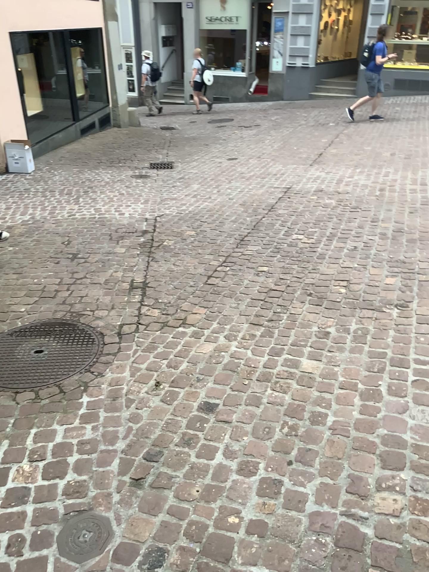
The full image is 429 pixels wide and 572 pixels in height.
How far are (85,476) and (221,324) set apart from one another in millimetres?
1297

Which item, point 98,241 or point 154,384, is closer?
point 154,384

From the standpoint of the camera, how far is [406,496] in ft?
5.63

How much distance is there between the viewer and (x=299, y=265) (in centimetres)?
368

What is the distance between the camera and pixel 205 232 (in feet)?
15.2

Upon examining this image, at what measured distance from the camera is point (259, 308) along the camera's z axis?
3123 mm

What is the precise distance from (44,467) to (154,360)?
2.84ft

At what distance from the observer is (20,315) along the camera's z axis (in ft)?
10.6

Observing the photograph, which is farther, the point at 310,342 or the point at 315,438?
the point at 310,342

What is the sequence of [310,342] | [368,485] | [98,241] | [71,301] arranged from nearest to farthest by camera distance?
[368,485] < [310,342] < [71,301] < [98,241]

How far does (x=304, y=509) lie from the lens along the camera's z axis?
1.72m

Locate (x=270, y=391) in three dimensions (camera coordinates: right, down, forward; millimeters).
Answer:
(281, 550, 2348)

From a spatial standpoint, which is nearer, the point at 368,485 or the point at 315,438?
the point at 368,485

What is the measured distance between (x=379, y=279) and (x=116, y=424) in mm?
2077

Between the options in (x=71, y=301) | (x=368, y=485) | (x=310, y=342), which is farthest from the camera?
(x=71, y=301)

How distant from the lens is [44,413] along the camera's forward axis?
2305 mm

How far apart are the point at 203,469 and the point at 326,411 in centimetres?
63

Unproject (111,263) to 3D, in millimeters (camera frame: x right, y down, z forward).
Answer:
(-858, -136, 3996)

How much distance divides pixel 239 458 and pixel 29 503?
2.76ft

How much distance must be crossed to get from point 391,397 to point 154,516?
117 cm

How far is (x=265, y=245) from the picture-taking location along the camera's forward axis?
13.6 feet

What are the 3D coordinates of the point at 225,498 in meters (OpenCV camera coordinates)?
(0.05, 0.83, 1.80)

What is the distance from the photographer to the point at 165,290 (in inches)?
138
